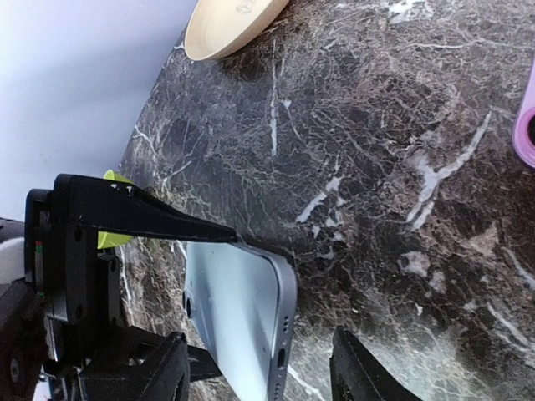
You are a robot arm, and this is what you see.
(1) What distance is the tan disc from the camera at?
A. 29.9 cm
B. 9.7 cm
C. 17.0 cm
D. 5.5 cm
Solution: A
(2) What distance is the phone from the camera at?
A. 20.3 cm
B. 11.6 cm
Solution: B
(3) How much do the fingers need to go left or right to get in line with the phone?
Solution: left: 0.9 cm
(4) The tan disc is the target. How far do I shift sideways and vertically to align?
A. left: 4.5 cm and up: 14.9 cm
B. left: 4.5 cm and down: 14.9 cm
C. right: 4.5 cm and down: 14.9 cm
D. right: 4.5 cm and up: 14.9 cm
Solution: A
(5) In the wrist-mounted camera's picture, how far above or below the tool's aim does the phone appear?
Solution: up: 0.4 cm
